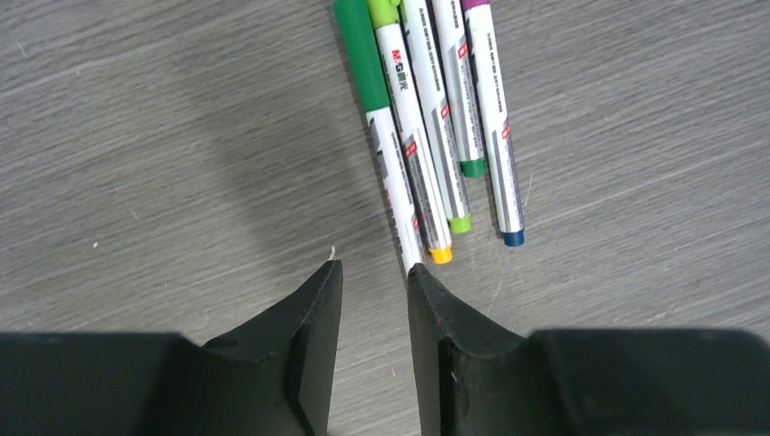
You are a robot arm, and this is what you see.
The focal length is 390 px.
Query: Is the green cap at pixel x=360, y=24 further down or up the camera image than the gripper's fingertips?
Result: Up.
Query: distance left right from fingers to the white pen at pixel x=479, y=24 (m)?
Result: Right 0.041 m.
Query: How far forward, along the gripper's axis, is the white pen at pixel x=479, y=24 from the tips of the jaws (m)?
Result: 0.072 m.
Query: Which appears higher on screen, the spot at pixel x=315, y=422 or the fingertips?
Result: The fingertips.
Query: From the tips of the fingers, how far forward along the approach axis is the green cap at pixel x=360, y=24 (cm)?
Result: 6.6 cm.
